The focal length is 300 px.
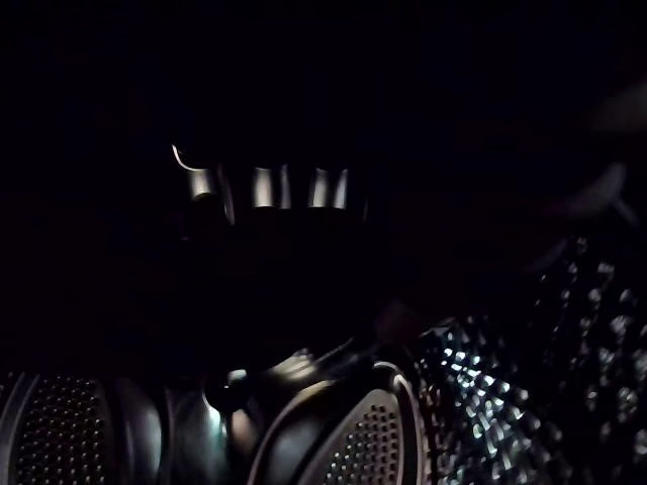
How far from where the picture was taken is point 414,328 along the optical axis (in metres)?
0.216

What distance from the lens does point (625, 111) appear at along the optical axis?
3.79 inches

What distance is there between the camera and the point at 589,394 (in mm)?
163

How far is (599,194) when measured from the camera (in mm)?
123

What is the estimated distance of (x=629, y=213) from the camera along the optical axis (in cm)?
13.0

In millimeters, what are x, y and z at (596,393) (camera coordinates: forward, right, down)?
(159, 139, 74)

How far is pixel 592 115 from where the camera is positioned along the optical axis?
102 millimetres

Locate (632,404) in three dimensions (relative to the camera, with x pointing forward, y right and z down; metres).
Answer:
(0.141, 0.141, 0.072)

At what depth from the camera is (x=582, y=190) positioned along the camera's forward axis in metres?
0.125

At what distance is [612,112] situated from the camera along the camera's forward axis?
99mm

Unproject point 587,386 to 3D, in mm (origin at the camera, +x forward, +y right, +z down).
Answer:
(165, 139, 73)

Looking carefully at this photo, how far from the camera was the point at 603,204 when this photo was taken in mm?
126
